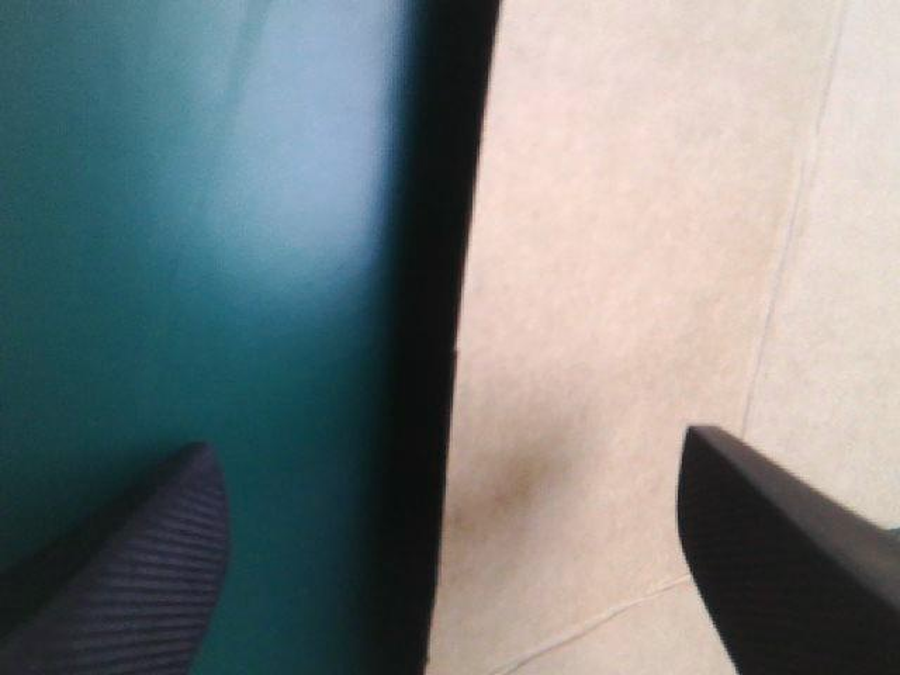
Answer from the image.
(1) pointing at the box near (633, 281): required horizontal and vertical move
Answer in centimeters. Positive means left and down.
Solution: [-3.6, -2.7]
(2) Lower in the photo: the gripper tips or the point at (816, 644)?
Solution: the point at (816, 644)
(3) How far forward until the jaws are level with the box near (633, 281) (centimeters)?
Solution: 3.0
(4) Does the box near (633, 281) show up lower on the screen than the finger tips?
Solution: no
